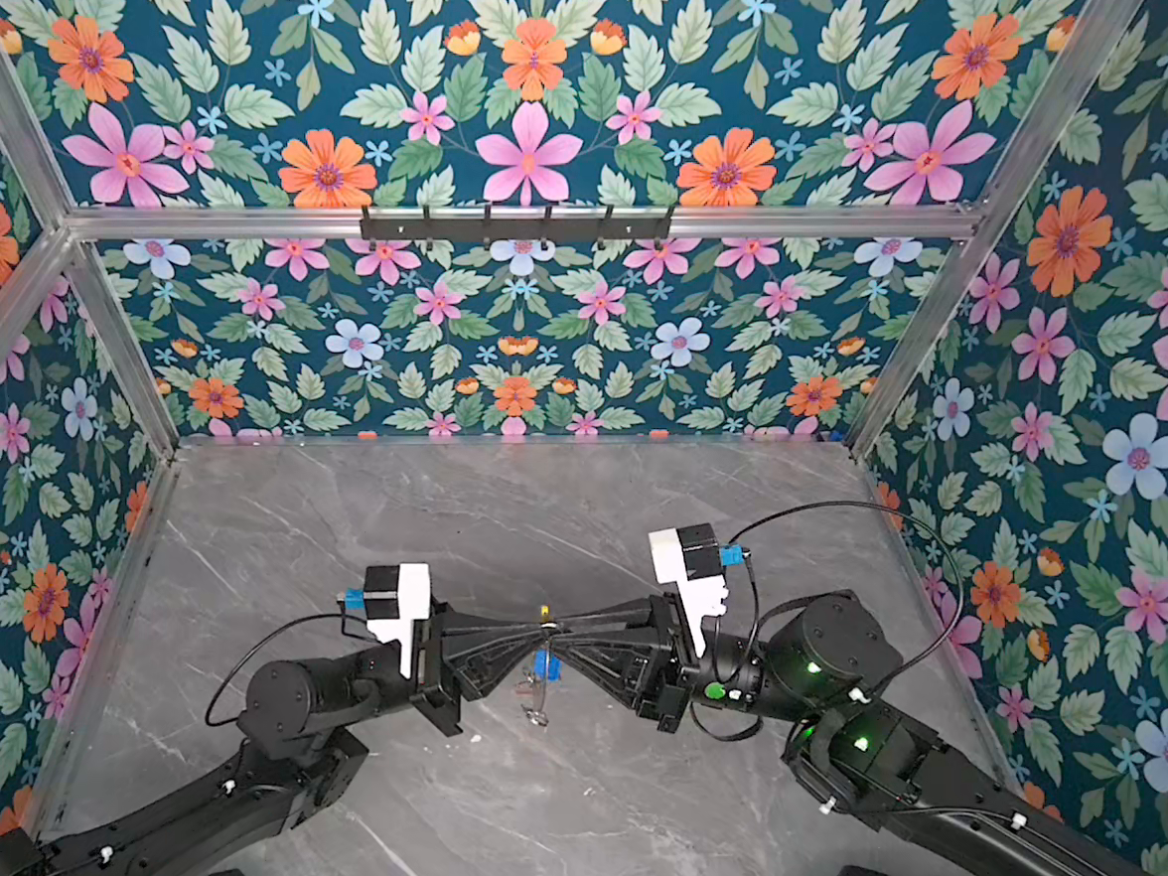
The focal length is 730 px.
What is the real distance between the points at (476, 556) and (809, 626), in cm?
64.0
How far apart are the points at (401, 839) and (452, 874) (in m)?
0.070
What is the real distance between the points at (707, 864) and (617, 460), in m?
0.621
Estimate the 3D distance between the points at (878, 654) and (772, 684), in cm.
8.2
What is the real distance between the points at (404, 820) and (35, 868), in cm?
46.9
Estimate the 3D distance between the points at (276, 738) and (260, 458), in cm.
77.0
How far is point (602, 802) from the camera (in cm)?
86.3
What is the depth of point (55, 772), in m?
0.932
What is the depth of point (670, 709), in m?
0.525
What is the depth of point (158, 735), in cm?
91.5
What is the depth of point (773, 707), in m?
0.545
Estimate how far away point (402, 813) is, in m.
0.853
